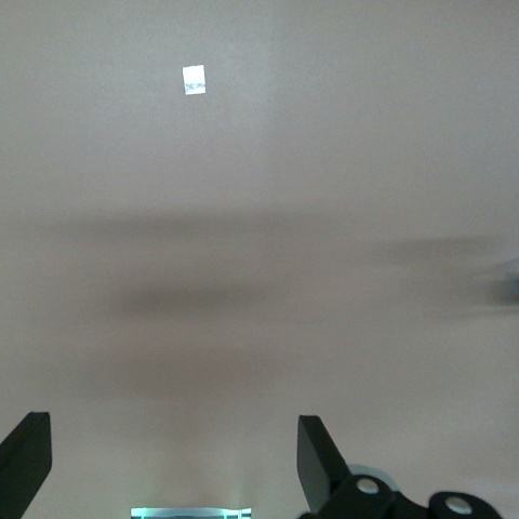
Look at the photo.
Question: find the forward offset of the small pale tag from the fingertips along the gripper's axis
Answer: 33.8 cm.

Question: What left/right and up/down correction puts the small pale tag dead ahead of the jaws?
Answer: 0.0 cm to the right, 24.6 cm up.

